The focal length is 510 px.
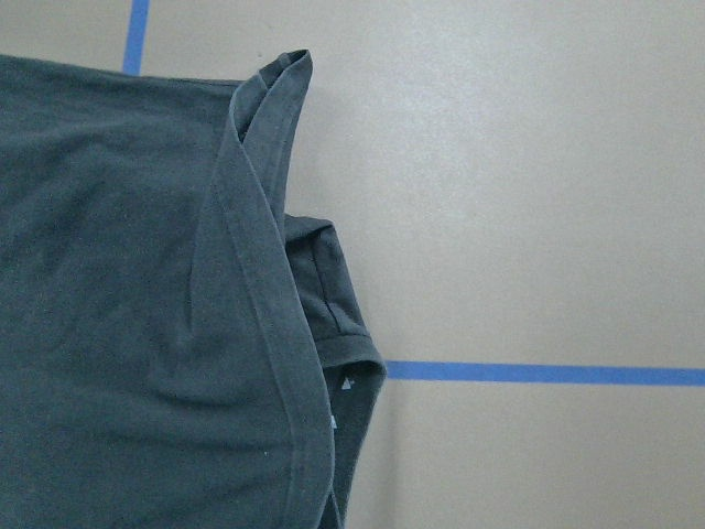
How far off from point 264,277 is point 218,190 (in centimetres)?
4.8

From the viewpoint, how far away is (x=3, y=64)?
0.931ft

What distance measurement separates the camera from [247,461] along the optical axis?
248mm

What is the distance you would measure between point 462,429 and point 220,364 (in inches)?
5.12

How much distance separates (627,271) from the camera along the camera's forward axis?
0.301 meters

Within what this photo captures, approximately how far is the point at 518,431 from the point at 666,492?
3.44 inches

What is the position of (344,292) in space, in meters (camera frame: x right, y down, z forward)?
(-0.005, 0.016, 0.275)

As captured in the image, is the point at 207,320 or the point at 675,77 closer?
the point at 207,320

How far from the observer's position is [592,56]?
1.097 ft

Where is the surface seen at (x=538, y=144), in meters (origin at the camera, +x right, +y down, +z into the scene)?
(0.114, -0.073, 0.315)

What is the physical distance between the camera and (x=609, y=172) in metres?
0.316

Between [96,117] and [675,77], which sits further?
[675,77]

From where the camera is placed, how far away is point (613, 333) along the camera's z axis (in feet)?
0.955

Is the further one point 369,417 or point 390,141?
point 390,141

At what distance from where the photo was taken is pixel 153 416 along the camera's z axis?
0.816ft

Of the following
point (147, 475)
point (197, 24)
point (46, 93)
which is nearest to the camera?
point (147, 475)

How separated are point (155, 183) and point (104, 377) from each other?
103mm

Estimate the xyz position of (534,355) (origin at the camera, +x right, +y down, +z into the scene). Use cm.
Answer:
(10.0, 5.1, 28.3)

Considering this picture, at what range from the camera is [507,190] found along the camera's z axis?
30.5cm

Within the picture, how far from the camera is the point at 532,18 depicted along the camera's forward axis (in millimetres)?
336

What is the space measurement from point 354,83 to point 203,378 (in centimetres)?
19.2

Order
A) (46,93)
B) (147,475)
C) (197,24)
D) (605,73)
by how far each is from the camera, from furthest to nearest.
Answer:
(605,73) > (197,24) > (46,93) > (147,475)

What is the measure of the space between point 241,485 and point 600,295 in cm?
22.2
